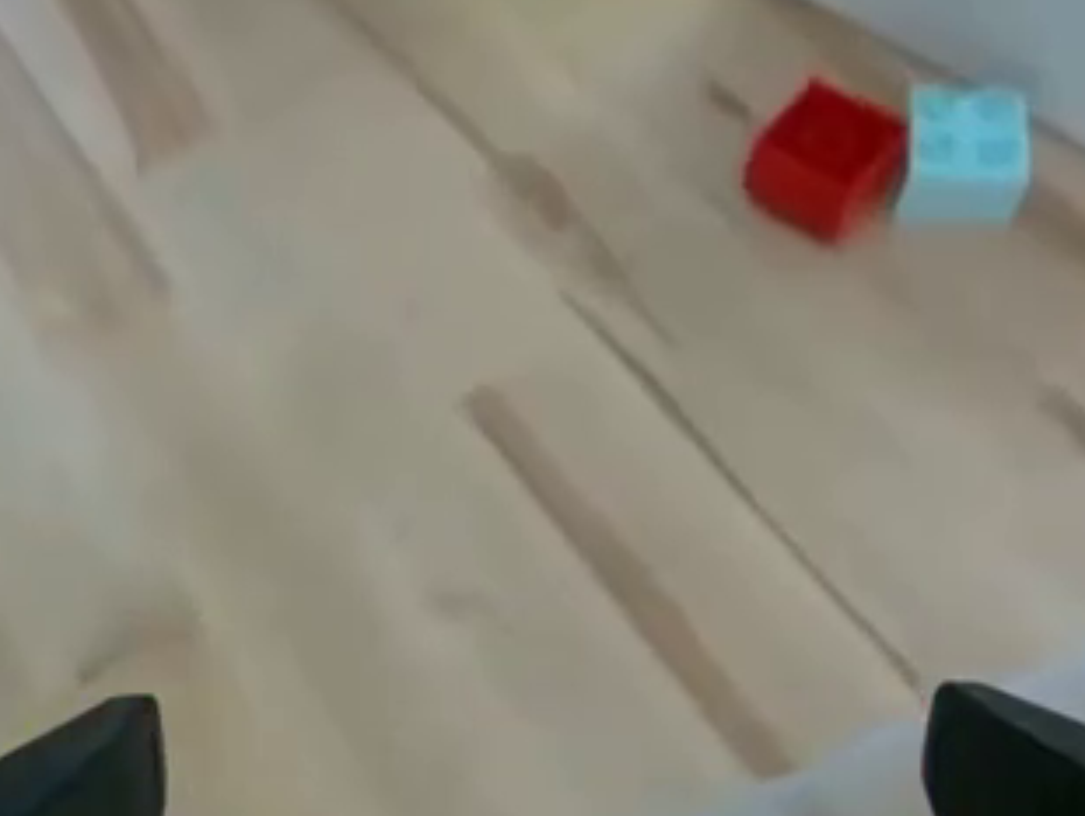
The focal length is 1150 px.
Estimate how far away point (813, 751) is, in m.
0.263
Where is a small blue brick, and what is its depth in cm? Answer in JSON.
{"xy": [967, 183], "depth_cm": 30.8}
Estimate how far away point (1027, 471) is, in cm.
28.9
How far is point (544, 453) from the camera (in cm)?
30.1
